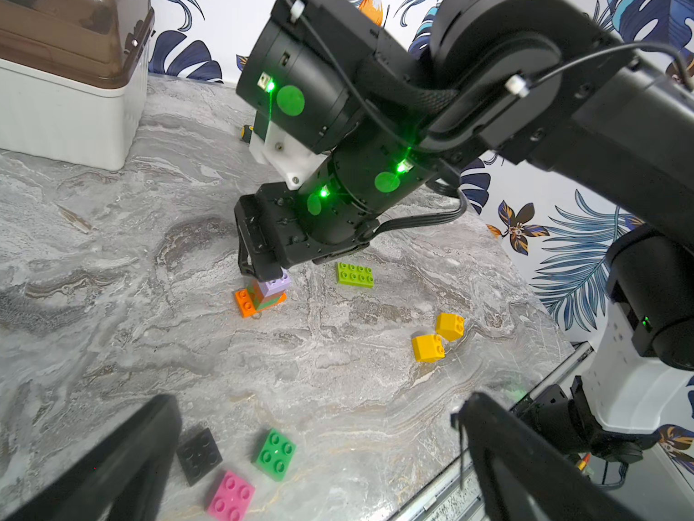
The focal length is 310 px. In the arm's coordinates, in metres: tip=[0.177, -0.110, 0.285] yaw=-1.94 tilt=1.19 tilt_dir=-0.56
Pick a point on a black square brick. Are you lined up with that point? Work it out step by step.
Black square brick: pixel (200, 455)
Where the gripper would land if it went straight down: (205, 471)
Offset right in the image ≈ -0.007 m
Offset up in the image ≈ 0.011 m
Image right, in the arm's axes = (cos(yaw), sin(yaw)) = (cos(-1.94), sin(-1.94)) = (-0.361, -0.933)
Image up, in the arm's axes = (-sin(yaw), cos(yaw)) = (0.933, -0.361)
Move = offset right × image right + offset up × image up = -0.007 × (-0.361, -0.933) + 0.011 × (0.933, -0.361) = (0.013, 0.003) m
Goal = tip + move = (0.177, -0.110) + (0.013, 0.003) = (0.190, -0.107) m
Length of the move = √(0.013² + 0.003²) = 0.013 m
Lined up (within 0.02 m)? 0.013 < 0.02, so yes
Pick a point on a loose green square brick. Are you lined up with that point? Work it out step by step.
Loose green square brick: pixel (276, 453)
Where the gripper would land if it went straight down: (205, 471)
Offset right in the image ≈ 0.067 m
Offset up in the image ≈ 0.015 m
Image right, in the arm's axes = (cos(yaw), sin(yaw)) = (cos(-1.94), sin(-1.94)) = (-0.361, -0.933)
Image up, in the arm's axes = (-sin(yaw), cos(yaw)) = (0.933, -0.361)
Move = offset right × image right + offset up × image up = 0.067 × (-0.361, -0.933) + 0.015 × (0.933, -0.361) = (-0.010, -0.068) m
Goal = tip + move = (0.177, -0.110) + (-0.010, -0.068) = (0.167, -0.178) m
Length of the move = √((-0.010)² + (-0.068)²) = 0.069 m
Lined up (within 0.02 m)? 0.069 ≥ 0.02, so no
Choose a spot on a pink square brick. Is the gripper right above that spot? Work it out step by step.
Pink square brick: pixel (231, 498)
Where the gripper would land if it went straight down: (205, 471)
Offset right in the image ≈ 0.028 m
Offset up in the image ≈ -0.019 m
Image right, in the arm's axes = (cos(yaw), sin(yaw)) = (cos(-1.94), sin(-1.94)) = (-0.361, -0.933)
Image up, in the arm's axes = (-sin(yaw), cos(yaw)) = (0.933, -0.361)
Move = offset right × image right + offset up × image up = 0.028 × (-0.361, -0.933) + (-0.019) × (0.933, -0.361) = (-0.028, -0.019) m
Goal = tip + move = (0.177, -0.110) + (-0.028, -0.019) = (0.149, -0.129) m
Length of the move = √((-0.028)² + (-0.019)²) = 0.034 m
Lined up (within 0.02 m)? 0.034 ≥ 0.02, so no
